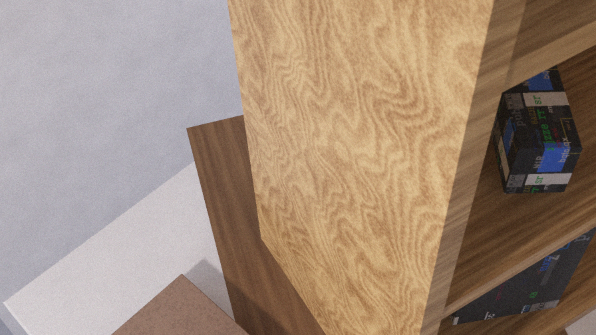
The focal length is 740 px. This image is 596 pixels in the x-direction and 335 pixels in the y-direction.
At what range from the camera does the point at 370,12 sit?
313mm

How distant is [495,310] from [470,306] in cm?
2.9

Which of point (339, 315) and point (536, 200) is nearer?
point (536, 200)

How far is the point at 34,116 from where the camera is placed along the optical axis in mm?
968

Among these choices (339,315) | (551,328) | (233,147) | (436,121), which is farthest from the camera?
(233,147)

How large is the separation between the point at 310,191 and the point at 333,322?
15.2 centimetres

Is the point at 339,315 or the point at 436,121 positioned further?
the point at 339,315

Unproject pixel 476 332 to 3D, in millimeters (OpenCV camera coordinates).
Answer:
(152, 140, 627)

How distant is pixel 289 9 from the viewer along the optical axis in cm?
39.1

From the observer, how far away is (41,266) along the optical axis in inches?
45.38

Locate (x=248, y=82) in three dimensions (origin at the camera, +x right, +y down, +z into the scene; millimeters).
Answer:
(-35, -60, 518)

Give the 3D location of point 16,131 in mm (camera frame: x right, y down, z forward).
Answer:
(-366, -46, 961)

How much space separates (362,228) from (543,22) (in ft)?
0.630

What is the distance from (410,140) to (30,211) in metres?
0.856

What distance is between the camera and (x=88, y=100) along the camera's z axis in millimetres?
1021

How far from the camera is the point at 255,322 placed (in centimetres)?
65.7

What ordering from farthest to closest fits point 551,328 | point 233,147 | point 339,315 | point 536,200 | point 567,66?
point 233,147 → point 551,328 → point 339,315 → point 567,66 → point 536,200

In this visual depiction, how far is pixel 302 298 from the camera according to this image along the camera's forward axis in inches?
26.19

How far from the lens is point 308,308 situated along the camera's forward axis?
2.176 feet

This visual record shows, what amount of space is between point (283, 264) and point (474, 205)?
0.249 meters

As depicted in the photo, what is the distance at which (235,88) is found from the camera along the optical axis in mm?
1256

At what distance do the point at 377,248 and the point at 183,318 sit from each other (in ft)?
0.872

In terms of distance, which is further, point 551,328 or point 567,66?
point 551,328
